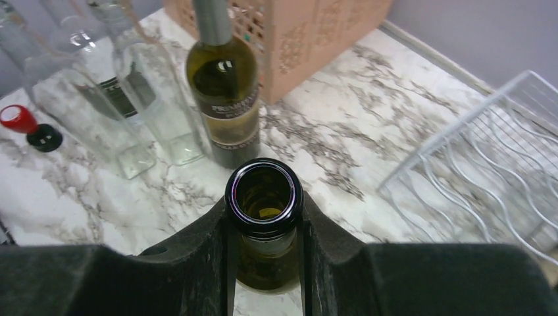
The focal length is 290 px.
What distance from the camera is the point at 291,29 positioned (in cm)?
37.9

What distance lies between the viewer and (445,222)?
419 millimetres

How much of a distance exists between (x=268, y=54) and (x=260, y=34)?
28 mm

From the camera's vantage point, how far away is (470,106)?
514 mm

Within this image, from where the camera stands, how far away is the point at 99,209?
403 mm

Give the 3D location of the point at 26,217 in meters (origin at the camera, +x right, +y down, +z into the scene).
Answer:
(-0.354, 0.080, 0.393)

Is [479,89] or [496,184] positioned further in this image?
[479,89]

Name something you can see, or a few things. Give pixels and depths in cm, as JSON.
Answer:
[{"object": "green bottle", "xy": [220, 74], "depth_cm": 26.4}]

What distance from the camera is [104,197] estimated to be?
41.1 cm

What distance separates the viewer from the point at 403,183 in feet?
1.452

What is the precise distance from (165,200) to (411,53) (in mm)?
529

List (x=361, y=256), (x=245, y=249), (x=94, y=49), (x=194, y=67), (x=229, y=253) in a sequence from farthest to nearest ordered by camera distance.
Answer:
1. (x=94, y=49)
2. (x=194, y=67)
3. (x=245, y=249)
4. (x=229, y=253)
5. (x=361, y=256)

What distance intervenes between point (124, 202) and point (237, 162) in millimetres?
174

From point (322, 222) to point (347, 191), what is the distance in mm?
347

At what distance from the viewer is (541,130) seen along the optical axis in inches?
19.64

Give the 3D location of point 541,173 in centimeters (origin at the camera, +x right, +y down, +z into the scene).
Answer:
(42.8, 2.2, 46.2)

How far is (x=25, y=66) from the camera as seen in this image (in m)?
0.239

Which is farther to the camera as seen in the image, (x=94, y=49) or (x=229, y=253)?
(x=94, y=49)
